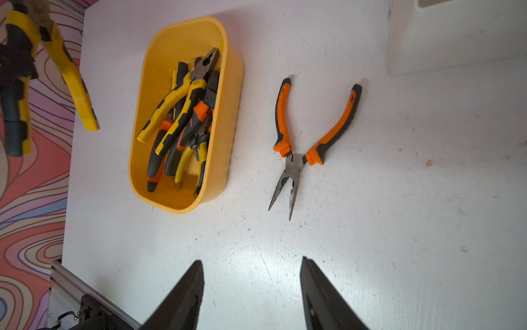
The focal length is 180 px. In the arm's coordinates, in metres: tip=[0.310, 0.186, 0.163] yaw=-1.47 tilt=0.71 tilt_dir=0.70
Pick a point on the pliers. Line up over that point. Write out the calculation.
Pliers: pixel (315, 156)
Going straight down, the gripper lands at: (311, 220)
Offset right in the picture ≈ 0.011 m
Offset up in the picture ≈ 0.072 m
Picture right, in the arm's axes = (cos(yaw), sin(yaw)) = (cos(-1.47), sin(-1.47)) = (0.101, -0.995)
Picture up, in the arm's axes = (-sin(yaw), cos(yaw)) = (0.995, 0.101)
Move = offset right × picture right + offset up × picture up = 0.011 × (0.101, -0.995) + 0.072 × (0.995, 0.101) = (0.073, -0.004) m
New position = tip + move = (0.310, 0.186) + (0.073, -0.004) = (0.383, 0.182) m
Distance to move = √(0.073² + (-0.004)²) = 0.073 m
Lined up before moving (within 0.02 m)? 0.073 ≥ 0.02, so no
